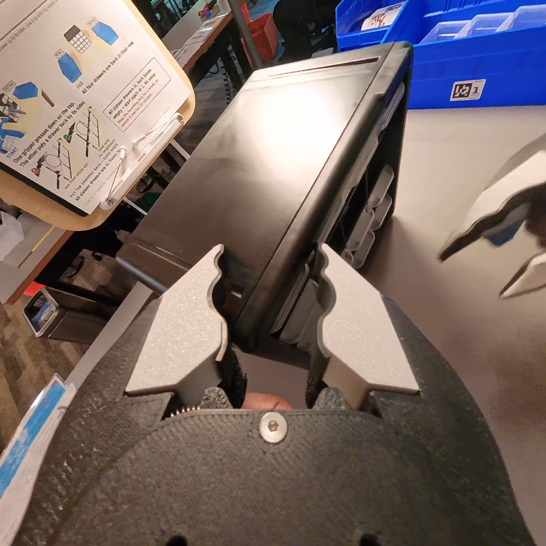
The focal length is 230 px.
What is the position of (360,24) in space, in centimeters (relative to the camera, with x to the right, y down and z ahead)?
(25.5, -72.5, 66.8)

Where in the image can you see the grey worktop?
(443, 310)

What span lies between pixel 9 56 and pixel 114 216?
145.9cm

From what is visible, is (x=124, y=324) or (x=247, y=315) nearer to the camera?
(x=247, y=315)

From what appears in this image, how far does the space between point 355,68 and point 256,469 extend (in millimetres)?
259

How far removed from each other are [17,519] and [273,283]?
0.608 metres

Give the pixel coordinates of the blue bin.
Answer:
(443, 74)

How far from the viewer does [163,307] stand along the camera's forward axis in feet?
0.289

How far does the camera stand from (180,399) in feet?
0.208

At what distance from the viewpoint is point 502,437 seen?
21.7 centimetres

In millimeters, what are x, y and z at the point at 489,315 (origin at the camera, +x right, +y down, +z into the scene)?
(245, 48, 259)

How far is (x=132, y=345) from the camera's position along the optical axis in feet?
0.241

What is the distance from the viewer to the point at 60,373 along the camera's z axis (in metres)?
1.764

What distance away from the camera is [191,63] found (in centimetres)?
139.9

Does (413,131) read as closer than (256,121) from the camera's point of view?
No

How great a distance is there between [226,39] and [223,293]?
2332 millimetres

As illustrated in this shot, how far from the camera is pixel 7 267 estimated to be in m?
1.296

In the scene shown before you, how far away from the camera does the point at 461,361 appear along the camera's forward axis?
0.823 ft

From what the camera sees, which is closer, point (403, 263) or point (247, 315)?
point (247, 315)
